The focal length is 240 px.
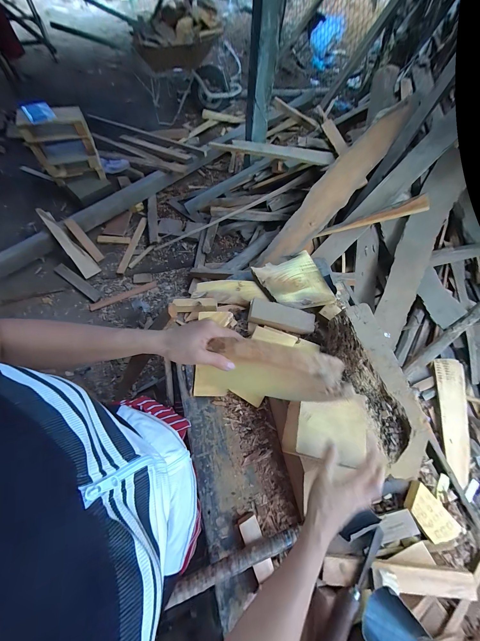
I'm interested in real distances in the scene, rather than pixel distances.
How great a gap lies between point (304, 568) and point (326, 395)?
8.48 inches

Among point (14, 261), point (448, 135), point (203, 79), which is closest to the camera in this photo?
point (448, 135)

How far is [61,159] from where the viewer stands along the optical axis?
1.504 m

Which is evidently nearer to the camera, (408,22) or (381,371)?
(381,371)

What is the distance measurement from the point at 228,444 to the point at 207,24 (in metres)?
2.646

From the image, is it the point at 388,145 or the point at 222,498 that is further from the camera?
the point at 388,145

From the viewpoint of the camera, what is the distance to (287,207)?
1.600 metres

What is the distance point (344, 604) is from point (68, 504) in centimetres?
63.3

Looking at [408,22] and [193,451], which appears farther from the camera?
[408,22]

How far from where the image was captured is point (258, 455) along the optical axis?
0.647 metres

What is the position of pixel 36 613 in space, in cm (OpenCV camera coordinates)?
(-9.6, 13.8, 11.4)

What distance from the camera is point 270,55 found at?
121.7 centimetres

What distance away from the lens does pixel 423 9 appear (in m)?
1.472

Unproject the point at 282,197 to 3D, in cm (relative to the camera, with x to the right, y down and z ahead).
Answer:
(28.2, -81.1, 159.1)

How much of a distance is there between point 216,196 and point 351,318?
1456mm

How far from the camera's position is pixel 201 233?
1.545m

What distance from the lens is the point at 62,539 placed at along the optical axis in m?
0.139

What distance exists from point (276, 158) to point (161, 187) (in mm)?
848

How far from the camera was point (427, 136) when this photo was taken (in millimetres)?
1175

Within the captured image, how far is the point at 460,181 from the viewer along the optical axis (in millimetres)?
1229

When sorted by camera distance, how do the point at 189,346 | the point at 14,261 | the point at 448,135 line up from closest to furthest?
the point at 189,346
the point at 448,135
the point at 14,261

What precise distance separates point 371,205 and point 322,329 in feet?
2.939

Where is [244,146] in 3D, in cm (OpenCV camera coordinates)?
(2.1, -85.8, 119.4)
